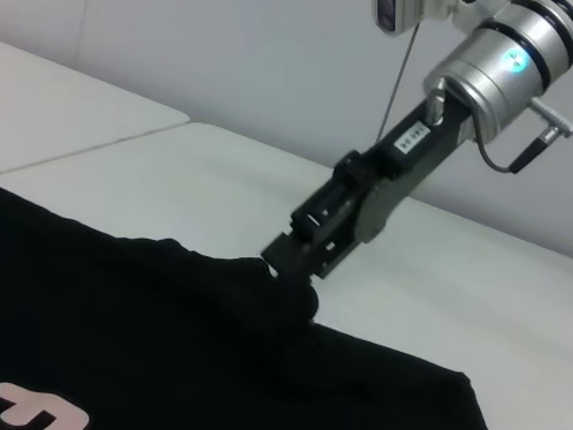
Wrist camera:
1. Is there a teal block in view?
nope
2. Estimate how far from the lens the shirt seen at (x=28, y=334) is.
41.1 cm
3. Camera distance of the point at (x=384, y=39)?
87.5 cm
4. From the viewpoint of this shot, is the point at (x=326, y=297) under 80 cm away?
yep
